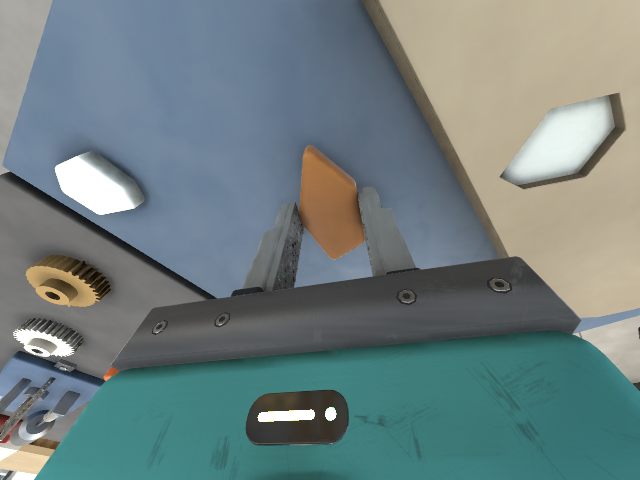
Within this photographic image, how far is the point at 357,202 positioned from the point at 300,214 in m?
0.035

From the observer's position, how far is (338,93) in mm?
141

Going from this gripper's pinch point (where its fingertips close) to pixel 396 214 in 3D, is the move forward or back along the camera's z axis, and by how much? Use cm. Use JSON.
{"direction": "forward", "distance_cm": 3.8}

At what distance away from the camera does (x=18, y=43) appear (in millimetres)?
814

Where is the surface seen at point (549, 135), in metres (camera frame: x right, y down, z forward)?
(0.124, -0.056, 0.127)

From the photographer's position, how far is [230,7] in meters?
0.121

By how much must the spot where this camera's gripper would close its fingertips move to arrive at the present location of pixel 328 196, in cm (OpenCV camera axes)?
(-0.1, -0.5, -1.6)

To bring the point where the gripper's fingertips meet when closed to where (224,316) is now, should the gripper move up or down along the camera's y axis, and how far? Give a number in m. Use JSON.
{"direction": "down", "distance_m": 0.042}

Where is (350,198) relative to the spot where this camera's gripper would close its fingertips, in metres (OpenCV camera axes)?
(0.012, -0.004, -0.016)

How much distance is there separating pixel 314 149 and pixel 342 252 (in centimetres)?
6.8

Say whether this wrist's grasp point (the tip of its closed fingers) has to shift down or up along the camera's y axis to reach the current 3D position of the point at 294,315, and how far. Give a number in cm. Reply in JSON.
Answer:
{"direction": "down", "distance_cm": 4.0}

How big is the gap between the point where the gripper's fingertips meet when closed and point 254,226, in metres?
0.081

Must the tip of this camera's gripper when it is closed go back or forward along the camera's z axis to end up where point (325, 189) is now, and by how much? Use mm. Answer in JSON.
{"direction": "back", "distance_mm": 18}

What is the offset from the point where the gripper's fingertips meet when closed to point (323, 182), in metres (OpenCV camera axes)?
(-0.004, -0.012, -0.021)

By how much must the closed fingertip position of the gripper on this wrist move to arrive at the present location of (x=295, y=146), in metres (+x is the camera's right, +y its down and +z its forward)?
(-0.023, -0.044, 0.010)

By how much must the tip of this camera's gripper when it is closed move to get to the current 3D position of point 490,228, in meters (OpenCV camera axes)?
(0.117, 0.012, 0.018)

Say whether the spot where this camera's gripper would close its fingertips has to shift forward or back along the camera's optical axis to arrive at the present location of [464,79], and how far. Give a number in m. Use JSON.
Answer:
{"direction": "back", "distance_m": 0.042}

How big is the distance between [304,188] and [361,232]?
0.150 feet

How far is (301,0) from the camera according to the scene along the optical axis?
0.388 feet

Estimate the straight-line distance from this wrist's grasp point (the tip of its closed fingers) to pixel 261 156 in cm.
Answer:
6.3
